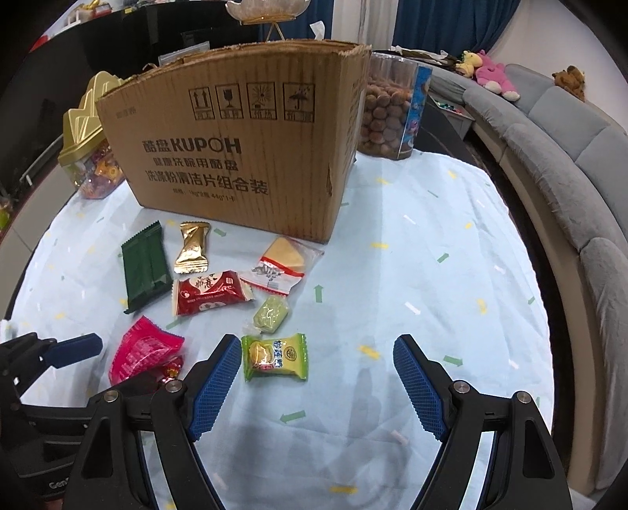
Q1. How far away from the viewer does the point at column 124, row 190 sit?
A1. Measured from the camera, the point at column 124, row 190 is 26 centimeters away.

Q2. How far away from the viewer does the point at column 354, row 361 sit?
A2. Measured from the camera, the point at column 354, row 361 is 15 centimeters away.

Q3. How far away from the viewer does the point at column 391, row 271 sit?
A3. Measured from the camera, the point at column 391, row 271 is 19 centimeters away.

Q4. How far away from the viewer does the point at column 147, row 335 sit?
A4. Measured from the camera, the point at column 147, row 335 is 13 centimeters away.

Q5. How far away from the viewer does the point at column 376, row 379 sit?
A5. Measured from the camera, the point at column 376, row 379 is 14 centimeters away.

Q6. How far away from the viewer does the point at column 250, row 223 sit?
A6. Measured from the camera, the point at column 250, row 223 is 21 centimeters away.

